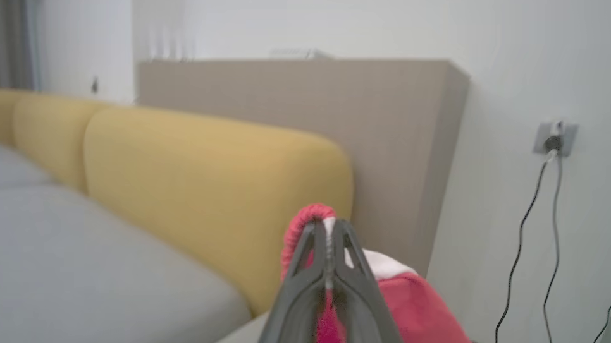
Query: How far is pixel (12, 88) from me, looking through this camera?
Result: Its depth is about 273.2 cm.
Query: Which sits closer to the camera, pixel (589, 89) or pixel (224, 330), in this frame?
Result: Pixel (224, 330) is closest.
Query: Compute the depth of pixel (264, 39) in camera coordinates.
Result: Close to 147.1 cm.
